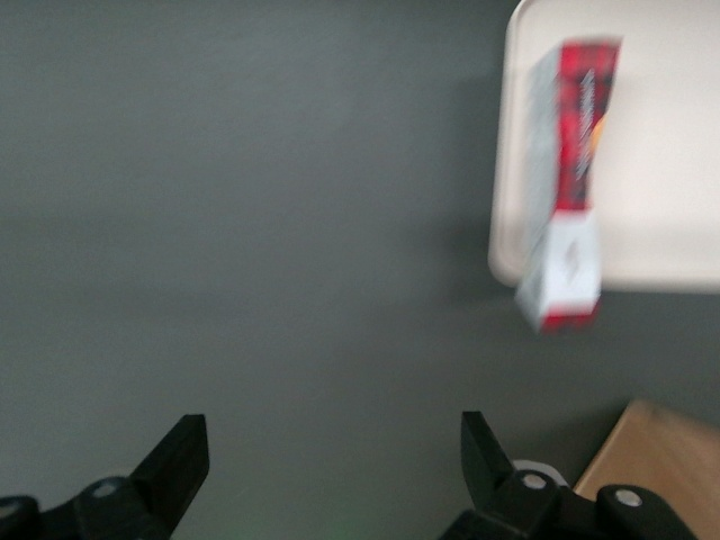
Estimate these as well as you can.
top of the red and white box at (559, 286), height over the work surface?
3.1 inches
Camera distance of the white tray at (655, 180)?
16.2 inches
